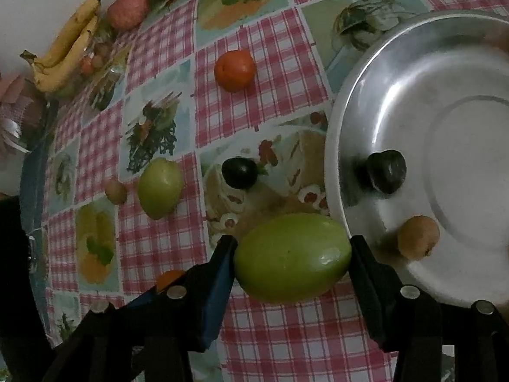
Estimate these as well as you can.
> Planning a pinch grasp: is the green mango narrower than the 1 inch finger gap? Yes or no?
no
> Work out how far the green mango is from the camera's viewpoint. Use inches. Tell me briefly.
Somewhere near 3.8 inches.
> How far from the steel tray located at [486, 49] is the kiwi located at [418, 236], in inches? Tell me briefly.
Best guess: 6.2 inches.
